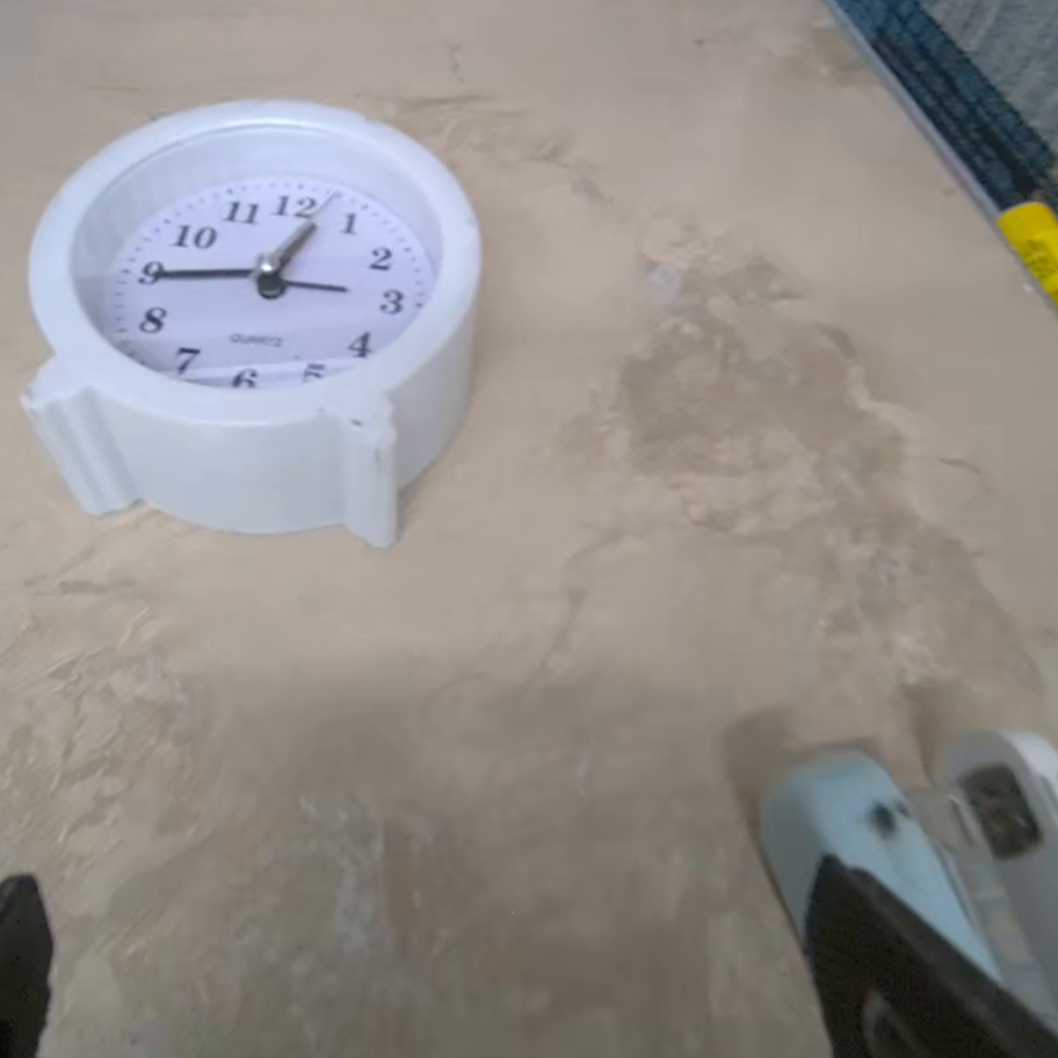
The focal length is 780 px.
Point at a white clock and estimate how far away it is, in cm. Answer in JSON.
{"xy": [256, 251], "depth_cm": 20.8}
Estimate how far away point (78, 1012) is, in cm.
13.8
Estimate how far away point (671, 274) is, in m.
0.247
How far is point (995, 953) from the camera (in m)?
0.147
